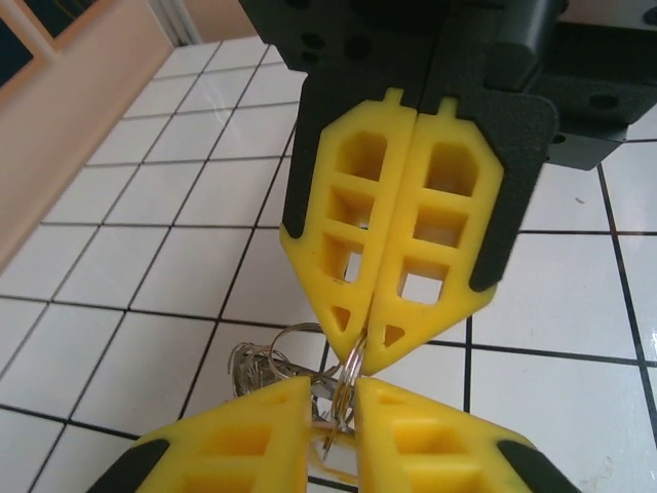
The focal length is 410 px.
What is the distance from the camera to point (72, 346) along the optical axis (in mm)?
366

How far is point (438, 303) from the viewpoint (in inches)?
3.52

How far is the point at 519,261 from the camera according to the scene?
0.30 metres

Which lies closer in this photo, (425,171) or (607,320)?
(425,171)

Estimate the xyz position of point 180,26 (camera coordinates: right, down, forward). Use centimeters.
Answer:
(-26.8, -40.7, 73.7)

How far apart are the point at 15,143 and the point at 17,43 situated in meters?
0.12

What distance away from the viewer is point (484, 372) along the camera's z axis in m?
0.26

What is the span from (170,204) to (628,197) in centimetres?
43.0

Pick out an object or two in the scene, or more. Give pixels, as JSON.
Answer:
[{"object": "thin wire ring", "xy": [355, 375]}]

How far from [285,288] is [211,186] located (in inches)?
6.88

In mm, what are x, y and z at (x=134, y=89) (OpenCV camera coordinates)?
(-309, -256, 649)

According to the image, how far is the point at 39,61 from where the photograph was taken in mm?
529

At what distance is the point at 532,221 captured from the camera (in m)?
0.32

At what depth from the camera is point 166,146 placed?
0.52 meters

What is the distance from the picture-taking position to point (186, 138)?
1.721ft

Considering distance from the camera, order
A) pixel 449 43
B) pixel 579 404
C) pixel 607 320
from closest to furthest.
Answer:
pixel 449 43 → pixel 579 404 → pixel 607 320

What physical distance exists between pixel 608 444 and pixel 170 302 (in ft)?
1.10

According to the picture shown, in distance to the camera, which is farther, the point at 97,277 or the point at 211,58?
the point at 211,58
